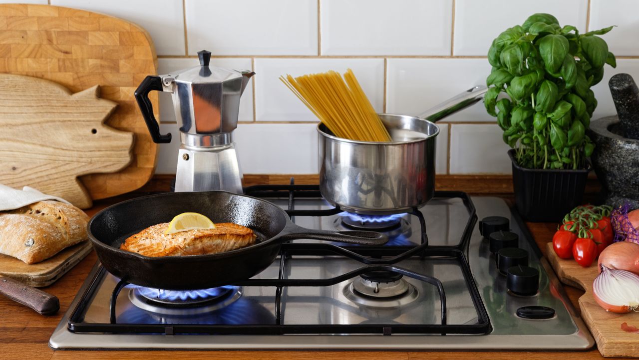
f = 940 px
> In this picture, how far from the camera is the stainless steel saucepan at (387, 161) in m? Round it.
1.3
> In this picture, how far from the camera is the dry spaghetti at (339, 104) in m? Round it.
1.4
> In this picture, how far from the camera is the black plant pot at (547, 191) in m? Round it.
1.4
